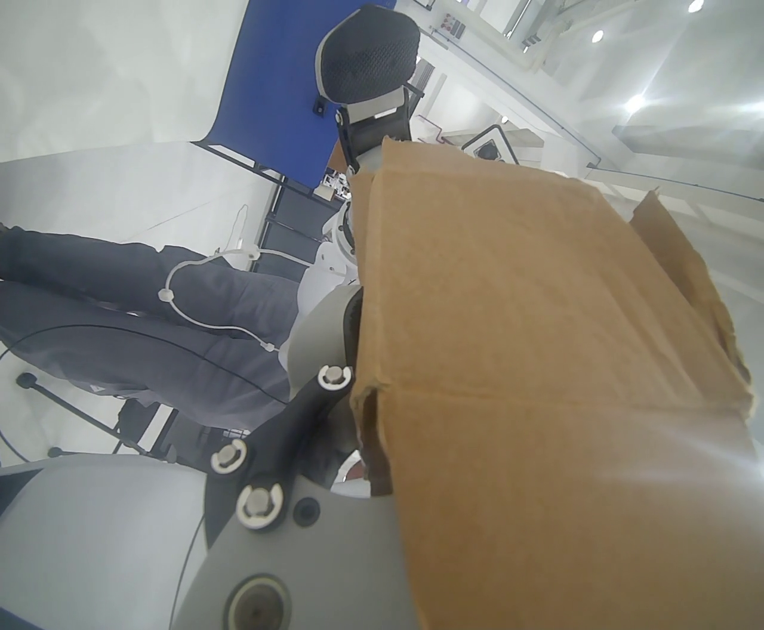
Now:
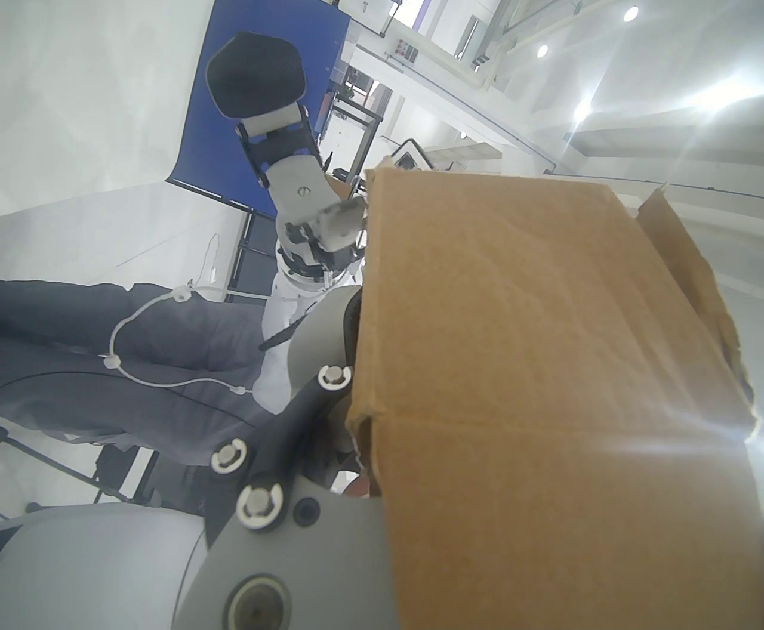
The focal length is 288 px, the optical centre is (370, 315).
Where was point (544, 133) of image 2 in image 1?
[591, 124]
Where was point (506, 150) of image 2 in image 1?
[549, 139]
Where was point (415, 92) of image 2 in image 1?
[458, 70]
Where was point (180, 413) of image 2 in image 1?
[201, 375]
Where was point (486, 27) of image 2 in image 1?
[539, 6]
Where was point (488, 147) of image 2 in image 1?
[530, 134]
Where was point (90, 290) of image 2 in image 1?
[122, 248]
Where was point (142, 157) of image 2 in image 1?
[181, 112]
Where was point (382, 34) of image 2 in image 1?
[428, 7]
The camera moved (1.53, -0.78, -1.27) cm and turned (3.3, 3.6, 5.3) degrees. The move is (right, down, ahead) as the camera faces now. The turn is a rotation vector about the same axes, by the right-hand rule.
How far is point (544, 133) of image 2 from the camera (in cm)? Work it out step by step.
Match in image 1: (591, 124)
Lens distortion: too large to triangulate
Estimated depth ≈ 497.8 cm
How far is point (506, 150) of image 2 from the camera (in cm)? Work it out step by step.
Match in image 1: (549, 139)
Lens distortion: too large to triangulate
Estimated depth ≈ 522.0 cm
